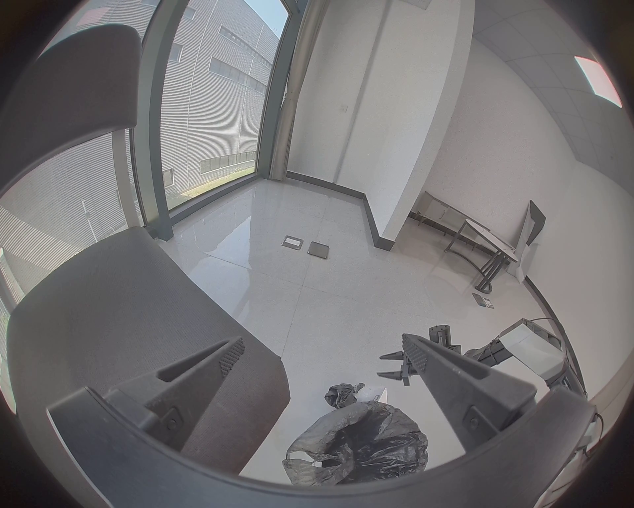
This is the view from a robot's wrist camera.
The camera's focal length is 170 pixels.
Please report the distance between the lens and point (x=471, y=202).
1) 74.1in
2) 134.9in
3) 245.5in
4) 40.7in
1
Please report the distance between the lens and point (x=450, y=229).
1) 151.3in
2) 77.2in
2
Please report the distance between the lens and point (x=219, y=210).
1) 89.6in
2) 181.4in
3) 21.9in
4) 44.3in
4
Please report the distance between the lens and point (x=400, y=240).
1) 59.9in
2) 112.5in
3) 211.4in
1
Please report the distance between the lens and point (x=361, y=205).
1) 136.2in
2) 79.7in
2
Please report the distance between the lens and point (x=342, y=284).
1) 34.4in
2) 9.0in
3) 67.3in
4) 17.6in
1
